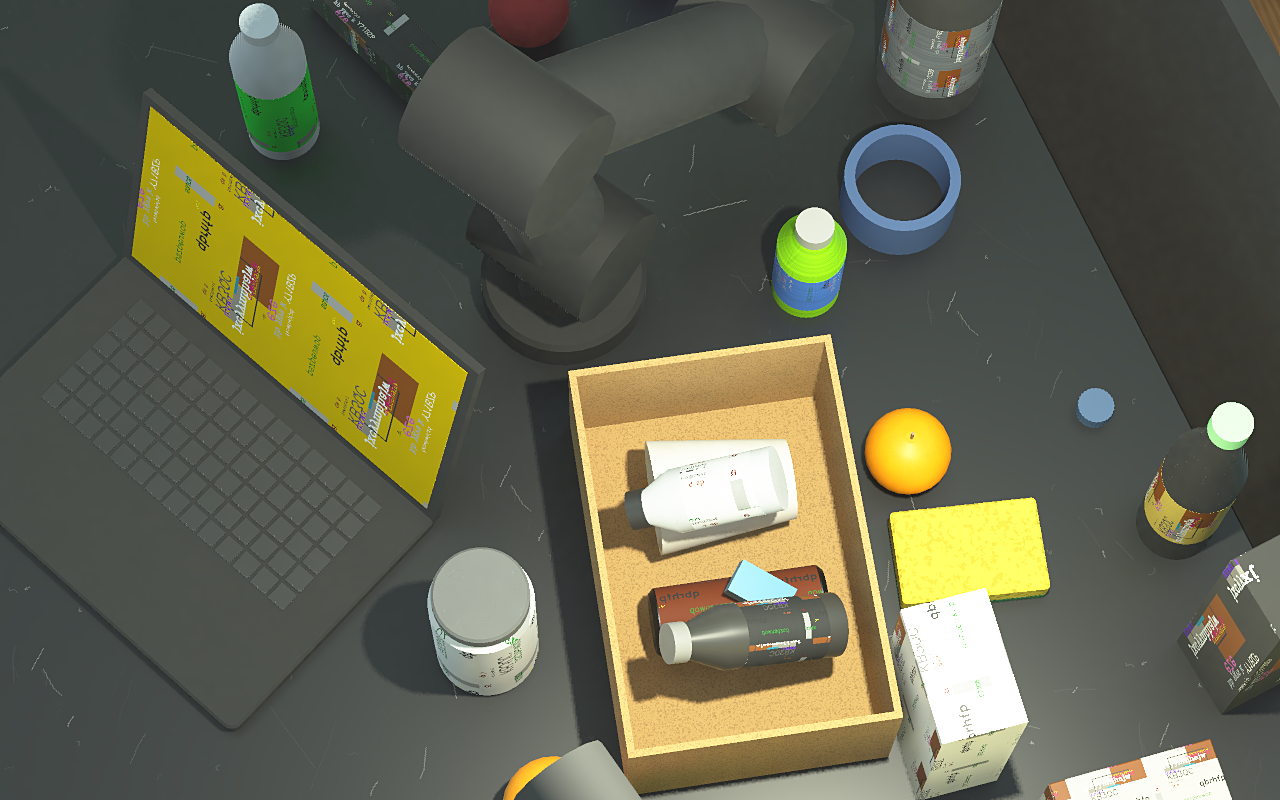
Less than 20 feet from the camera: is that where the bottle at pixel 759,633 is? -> yes
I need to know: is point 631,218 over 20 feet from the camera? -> no
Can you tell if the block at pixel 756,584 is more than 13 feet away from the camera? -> no
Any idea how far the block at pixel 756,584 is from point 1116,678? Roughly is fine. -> 1 foot
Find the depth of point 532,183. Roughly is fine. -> 6 feet
